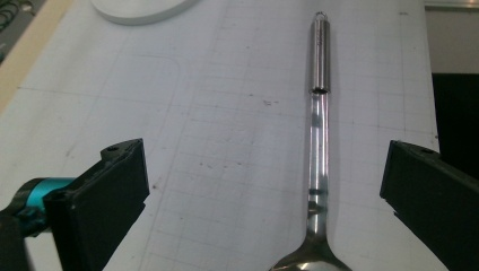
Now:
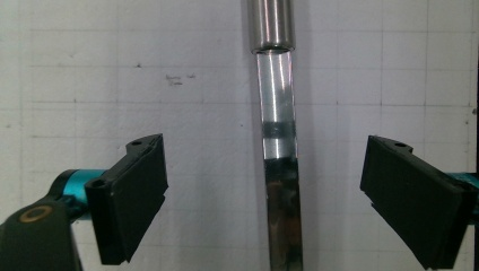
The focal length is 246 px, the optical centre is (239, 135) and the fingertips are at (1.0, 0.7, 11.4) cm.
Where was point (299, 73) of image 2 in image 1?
[332, 107]
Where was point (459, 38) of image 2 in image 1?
[421, 85]
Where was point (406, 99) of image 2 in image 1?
[393, 125]
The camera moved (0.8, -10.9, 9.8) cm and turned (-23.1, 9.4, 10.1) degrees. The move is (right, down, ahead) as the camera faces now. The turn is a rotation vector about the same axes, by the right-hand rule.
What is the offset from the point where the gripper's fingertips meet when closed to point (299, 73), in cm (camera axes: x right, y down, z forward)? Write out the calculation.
Same point in image 1: (332, 107)
Lens distortion: small
Without the rotation = (332, 107) rotated by (23.1, -9.4, -10.1) degrees = (282, -15)
Disparity in y = -15 - 73 = -88 px
Pixels from centre = -15 - 135 = -150 px
Depth = (focal length * move down - pixels from centre * move ahead) / disparity = (246 * (-10.9) - (-150) * 9.8) / (-88) = (-2681.4 - (-1470)) / (-88) = -1211.4 / (-88) = 13.8 cm
Right of the camera = (x - centre x) * depth / focal length = (299 - 239) * 13.8 / 246 = 3.4 cm
Down from the camera = (y - centre y) * depth / focal length = (73 - 135) * 13.8 / 246 = -3.5 cm
Offset = (right, down, depth) - fingertips = (3.4, -3.5, 13.8) - (1.0, 0.7, 11.4) = (2.4, -4.2, 2.4) cm
Is that point where the fingertips would close? no
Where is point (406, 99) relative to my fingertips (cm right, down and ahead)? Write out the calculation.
Same point in image 1: (393, 125)
Lens distortion: small
Without the rotation = (393, 125) rotated by (23.1, -9.4, -10.1) degrees = (343, -2)
Disparity in y = -2 - 99 = -101 px
Pixels from centre = -2 - 135 = -137 px
Depth = (focal length * move down - pixels from centre * move ahead) / disparity = (246 * (-10.9) - (-137) * 9.8) / (-101) = (-2681.4 - (-1342.6)) / (-101) = -1338.8 / (-101) = 13.3 cm
Right of the camera = (x - centre x) * depth / focal length = (406 - 239) * 13.3 / 246 = 9.0 cm
Down from the camera = (y - centre y) * depth / focal length = (99 - 135) * 13.3 / 246 = -1.9 cm
Offset = (right, down, depth) - fingertips = (9.0, -1.9, 13.3) - (1.0, 0.7, 11.4) = (8.0, -2.6, 1.9) cm
Is that point where the fingertips would close? no
